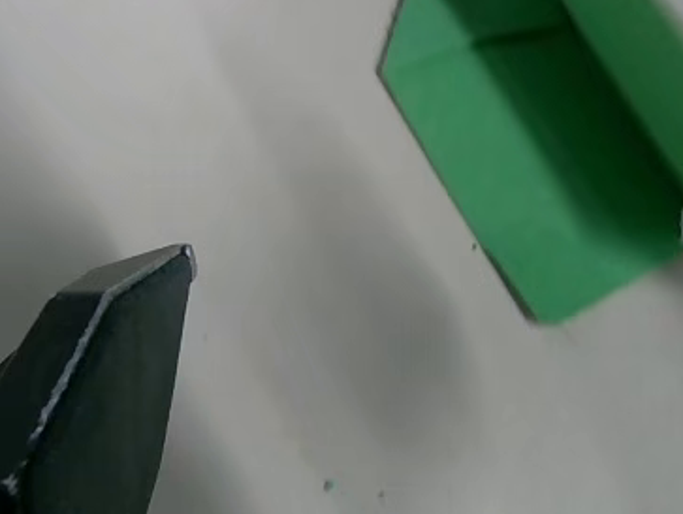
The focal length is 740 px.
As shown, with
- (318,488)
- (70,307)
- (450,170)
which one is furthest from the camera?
(450,170)

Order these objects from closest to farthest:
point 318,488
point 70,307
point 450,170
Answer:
1. point 70,307
2. point 318,488
3. point 450,170

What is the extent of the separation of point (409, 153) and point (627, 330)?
0.215 ft

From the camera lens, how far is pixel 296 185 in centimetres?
16.3

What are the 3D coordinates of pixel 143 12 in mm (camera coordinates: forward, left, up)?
(174, 46, 58)

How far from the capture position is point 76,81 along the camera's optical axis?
6.34 inches

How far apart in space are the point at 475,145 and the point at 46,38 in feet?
0.336

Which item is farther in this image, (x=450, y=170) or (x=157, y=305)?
(x=450, y=170)

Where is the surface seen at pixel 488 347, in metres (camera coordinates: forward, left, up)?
(0.158, -0.031, -0.019)

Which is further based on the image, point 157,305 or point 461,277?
point 461,277

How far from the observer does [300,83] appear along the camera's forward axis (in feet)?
0.580

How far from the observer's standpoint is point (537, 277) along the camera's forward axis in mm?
171

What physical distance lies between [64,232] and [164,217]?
0.019 metres

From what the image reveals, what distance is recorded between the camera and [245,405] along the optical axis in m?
0.138

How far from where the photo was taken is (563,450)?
15.1 centimetres

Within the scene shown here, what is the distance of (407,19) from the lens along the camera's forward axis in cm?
19.6

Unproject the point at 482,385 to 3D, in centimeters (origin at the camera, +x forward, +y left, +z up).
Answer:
(15.4, -2.9, -2.6)

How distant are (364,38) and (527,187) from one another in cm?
5.7

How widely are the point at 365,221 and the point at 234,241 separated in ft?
0.098

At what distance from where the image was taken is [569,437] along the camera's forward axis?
152 mm

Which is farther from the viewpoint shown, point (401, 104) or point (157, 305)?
point (401, 104)

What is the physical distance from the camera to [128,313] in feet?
0.258

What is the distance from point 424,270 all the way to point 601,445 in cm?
5.2
